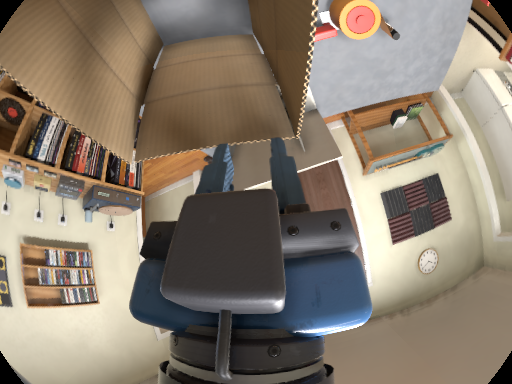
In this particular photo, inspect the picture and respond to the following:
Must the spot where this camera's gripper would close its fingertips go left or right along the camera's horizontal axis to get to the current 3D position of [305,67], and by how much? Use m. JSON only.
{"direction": "right", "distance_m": 0.040}

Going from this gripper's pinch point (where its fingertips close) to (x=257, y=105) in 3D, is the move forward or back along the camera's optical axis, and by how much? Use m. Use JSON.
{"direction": "forward", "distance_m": 0.061}

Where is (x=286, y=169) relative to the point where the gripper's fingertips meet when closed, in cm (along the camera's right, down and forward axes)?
(2.3, 1.9, -4.4)

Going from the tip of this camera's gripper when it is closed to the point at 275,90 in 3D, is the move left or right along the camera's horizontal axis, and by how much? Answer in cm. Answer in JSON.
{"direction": "right", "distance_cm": 3.2}

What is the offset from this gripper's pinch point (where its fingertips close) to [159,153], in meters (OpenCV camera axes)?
(-0.107, -0.011, 0.030)

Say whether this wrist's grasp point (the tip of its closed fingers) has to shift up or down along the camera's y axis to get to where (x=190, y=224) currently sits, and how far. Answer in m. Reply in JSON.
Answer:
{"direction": "down", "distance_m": 0.042}

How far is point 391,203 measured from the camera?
5.364ft

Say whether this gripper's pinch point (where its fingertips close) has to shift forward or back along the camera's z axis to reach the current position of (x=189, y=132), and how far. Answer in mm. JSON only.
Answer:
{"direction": "forward", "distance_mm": 41}

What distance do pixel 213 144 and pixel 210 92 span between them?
0.295 ft

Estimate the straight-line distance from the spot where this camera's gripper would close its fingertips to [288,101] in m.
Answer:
0.093

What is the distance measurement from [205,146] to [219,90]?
0.095 m

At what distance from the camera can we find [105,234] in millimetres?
1152

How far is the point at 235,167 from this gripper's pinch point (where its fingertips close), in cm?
43.0

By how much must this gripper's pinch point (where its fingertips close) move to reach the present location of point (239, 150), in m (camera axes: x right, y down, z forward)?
(-0.056, -0.118, 0.491)

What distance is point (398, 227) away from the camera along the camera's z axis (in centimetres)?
153.0

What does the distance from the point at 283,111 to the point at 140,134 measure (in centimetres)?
18.7

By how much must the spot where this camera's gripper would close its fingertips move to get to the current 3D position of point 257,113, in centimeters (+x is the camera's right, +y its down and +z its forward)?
(0.6, -6.5, 5.7)

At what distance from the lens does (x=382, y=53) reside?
32.9 centimetres

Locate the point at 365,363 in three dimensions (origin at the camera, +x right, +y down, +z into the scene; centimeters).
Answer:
(87.8, 137.5, 78.8)

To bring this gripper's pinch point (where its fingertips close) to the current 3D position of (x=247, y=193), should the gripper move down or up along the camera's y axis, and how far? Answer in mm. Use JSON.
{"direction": "down", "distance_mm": 33}
